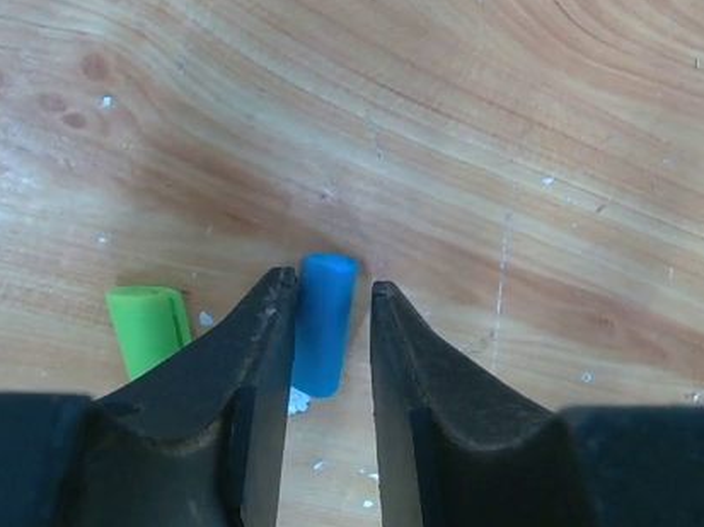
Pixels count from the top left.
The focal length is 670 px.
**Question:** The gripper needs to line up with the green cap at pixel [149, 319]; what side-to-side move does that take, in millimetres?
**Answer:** left by 36 millimetres

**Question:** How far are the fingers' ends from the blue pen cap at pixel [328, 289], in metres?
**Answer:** 0.004 metres

